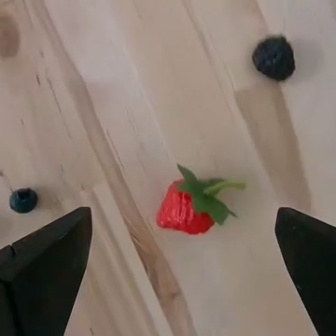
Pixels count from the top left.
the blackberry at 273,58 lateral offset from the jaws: right: 5.5cm
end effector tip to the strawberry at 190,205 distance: 5.2cm
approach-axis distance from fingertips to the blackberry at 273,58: 9.3cm
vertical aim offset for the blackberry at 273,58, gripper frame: up: 5.7cm
